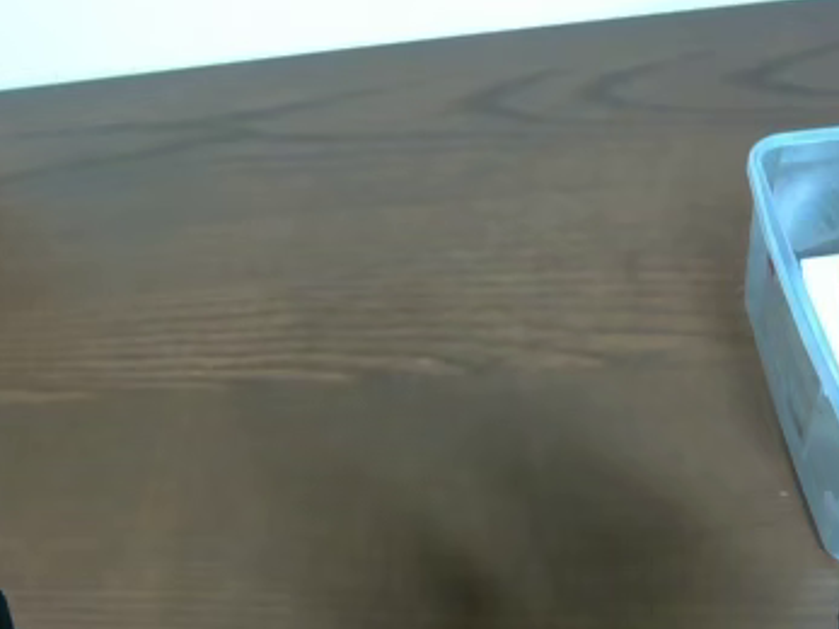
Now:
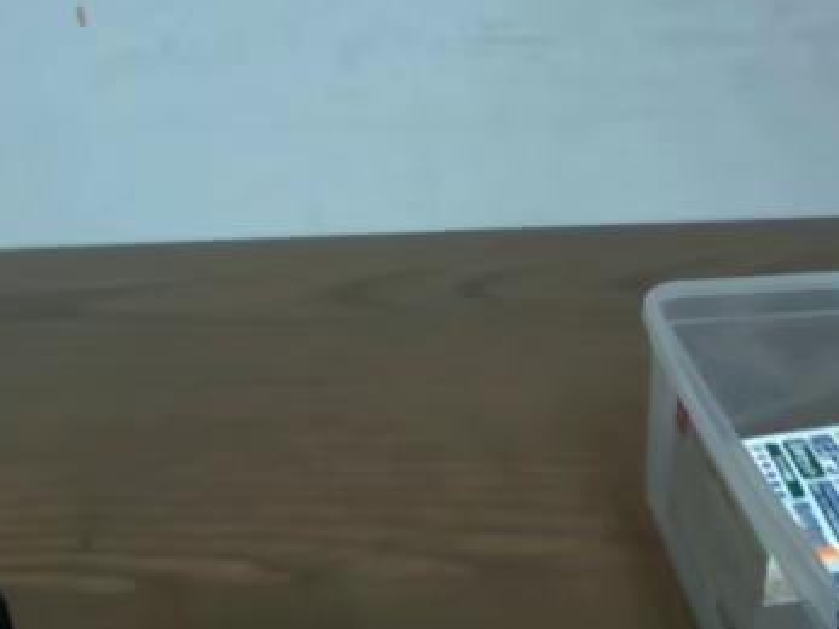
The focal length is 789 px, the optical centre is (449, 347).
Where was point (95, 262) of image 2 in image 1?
[255, 78]
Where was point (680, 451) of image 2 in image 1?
[770, 283]
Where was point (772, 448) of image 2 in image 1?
out of view
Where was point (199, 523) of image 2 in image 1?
[391, 328]
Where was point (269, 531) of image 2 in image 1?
[445, 333]
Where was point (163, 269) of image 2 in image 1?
[315, 83]
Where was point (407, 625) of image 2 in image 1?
[554, 405]
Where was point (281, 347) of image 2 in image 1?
[432, 162]
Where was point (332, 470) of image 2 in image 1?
[487, 280]
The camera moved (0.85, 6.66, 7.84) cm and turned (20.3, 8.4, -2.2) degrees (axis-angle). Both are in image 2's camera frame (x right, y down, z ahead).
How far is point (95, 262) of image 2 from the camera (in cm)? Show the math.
In image 1: (255, 78)
Lens distortion: small
With the camera's turn undone = (255, 78) rotated by (-20.3, -8.4, 2.2) degrees = (146, 353)
Parallax in y = 353 - 262 = 91 px
Pixels from centre = 353 - 347 = 6 px
Depth = (focal length * move down - pixels from centre * move ahead) / parallax = (789 * 6.66 - 6 * 7.84) / 91 = (5254.74 - 47.04) / 91 = 5207.7 / 91 = 57.2 cm
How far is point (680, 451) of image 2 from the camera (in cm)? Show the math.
In image 1: (770, 283)
Lens distortion: small
With the camera's turn undone = (770, 283) rotated by (-20.3, -8.4, 2.2) degrees = (647, 575)
Parallax in y = 575 - 451 = 124 px
Pixels from centre = 575 - 347 = 228 px
Depth = (focal length * move down - pixels from centre * move ahead) / parallax = (789 * 6.66 - 228 * 7.84) / 124 = (5254.74 - 1787.52) / 124 = 3467.22 / 124 = 28.0 cm
